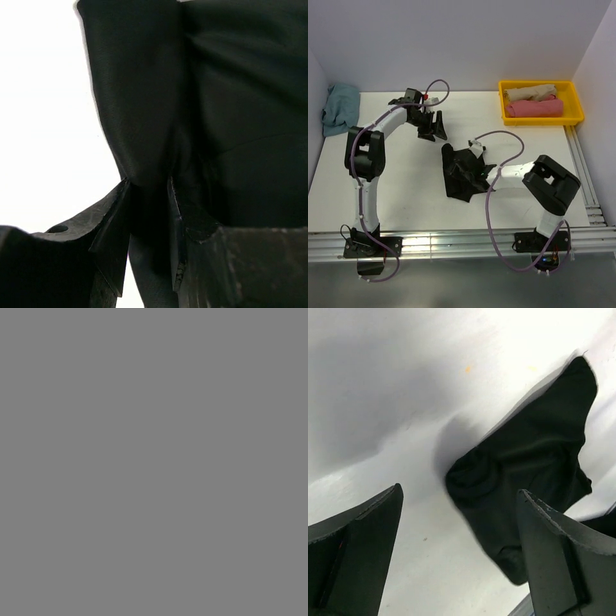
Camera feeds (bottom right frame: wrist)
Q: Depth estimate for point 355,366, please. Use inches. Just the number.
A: 5.7
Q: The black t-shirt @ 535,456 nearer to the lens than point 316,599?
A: No.
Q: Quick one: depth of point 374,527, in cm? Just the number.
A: 10.7
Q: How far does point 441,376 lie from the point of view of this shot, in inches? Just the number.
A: 7.0
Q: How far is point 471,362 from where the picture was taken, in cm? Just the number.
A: 18.7
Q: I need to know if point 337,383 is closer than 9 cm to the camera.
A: No.
